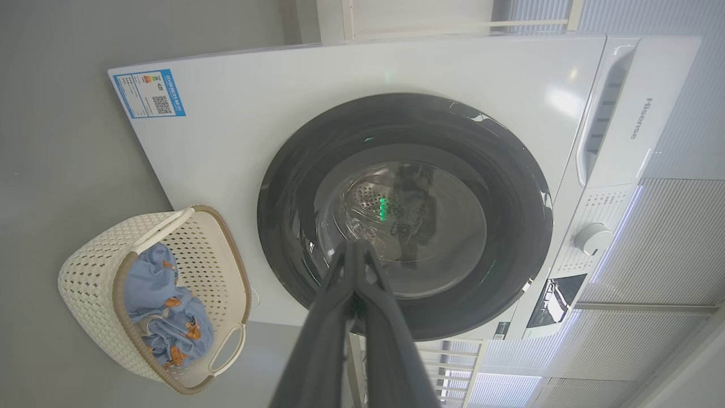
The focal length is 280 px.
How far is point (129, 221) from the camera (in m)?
0.415
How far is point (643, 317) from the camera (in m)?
1.697
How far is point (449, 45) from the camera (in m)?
0.329
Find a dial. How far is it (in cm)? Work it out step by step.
Position in the image: (592, 238)
Opposite edges: (581, 250), (605, 226)
Size in the image = √((605 - 581)² + (250 - 226)²) = 34 px
True size ≈ 5.1 cm
Distance = focal length × true size / size in the image = 280 × 5.1 / 34 = 42.0 cm
